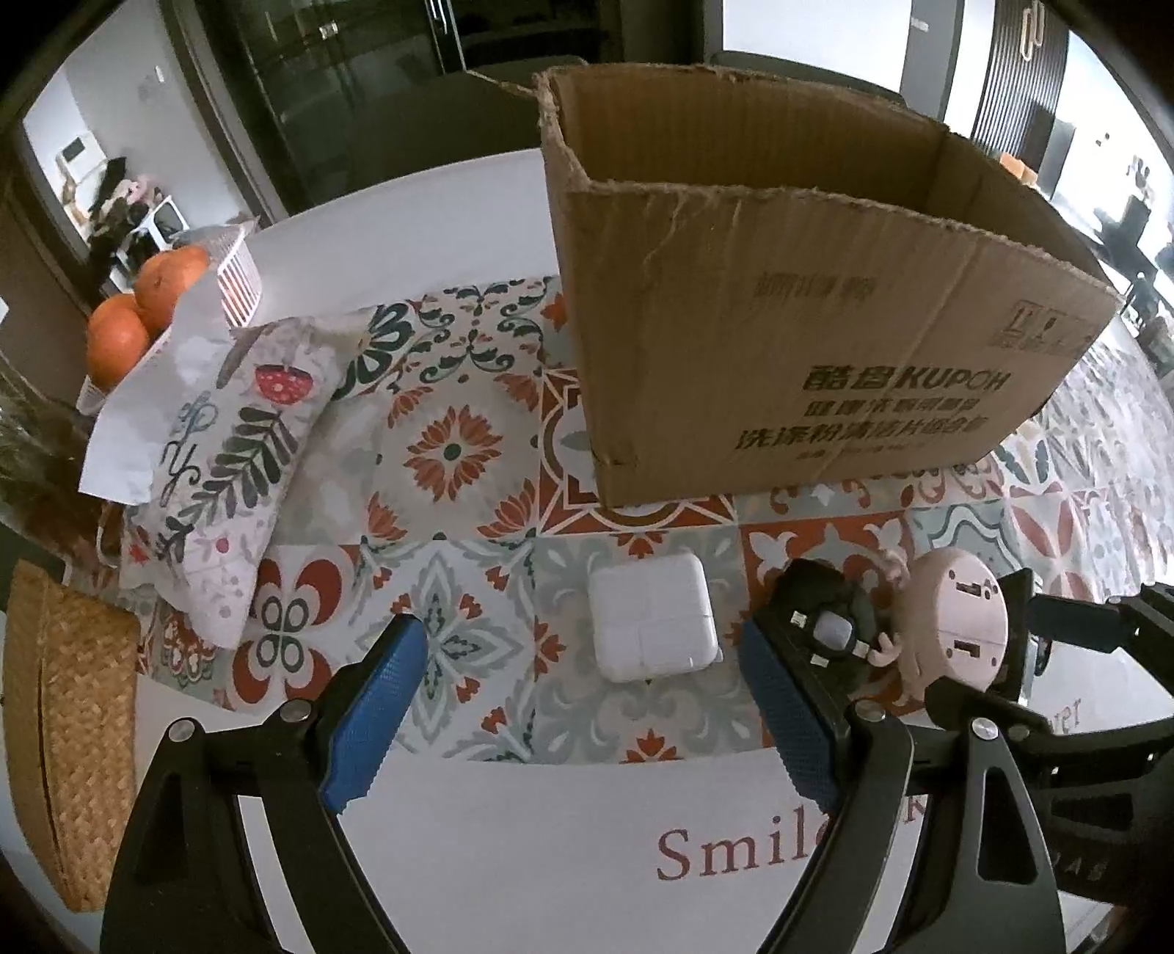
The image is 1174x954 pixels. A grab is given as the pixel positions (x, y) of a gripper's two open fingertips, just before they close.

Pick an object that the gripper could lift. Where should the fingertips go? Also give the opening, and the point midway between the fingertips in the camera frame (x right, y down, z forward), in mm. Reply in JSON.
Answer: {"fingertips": [[568, 638], [728, 611]], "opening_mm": 66, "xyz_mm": [27, 51, 175]}

